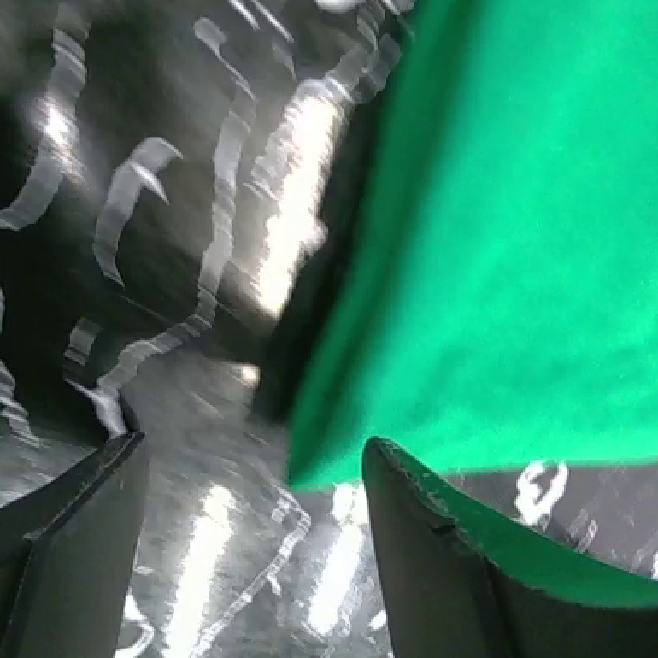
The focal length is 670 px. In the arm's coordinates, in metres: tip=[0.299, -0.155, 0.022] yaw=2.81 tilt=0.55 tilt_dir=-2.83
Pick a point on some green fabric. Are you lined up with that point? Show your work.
Green fabric: pixel (576, 277)
Spot straight below the gripper: (226, 424)
Offset right in the image: about 0.090 m
Offset up in the image: about 0.029 m
Image right, in the arm's axes = (cos(yaw), sin(yaw)) = (cos(2.81), sin(2.81)) = (-0.946, 0.326)
Image up, in the arm's axes = (-sin(yaw), cos(yaw)) = (-0.326, -0.946)
Move = offset right * image right + offset up * image up = 0.090 * (-0.946, 0.326) + 0.029 * (-0.326, -0.946) = (-0.095, 0.002) m
New position = tip + move = (0.299, -0.155) + (-0.095, 0.002) = (0.204, -0.153) m
Length of the move = sqrt((-0.095)^2 + 0.002^2) = 0.095 m
Lined up (within 0.02 m)? 0.095 >= 0.02, so no
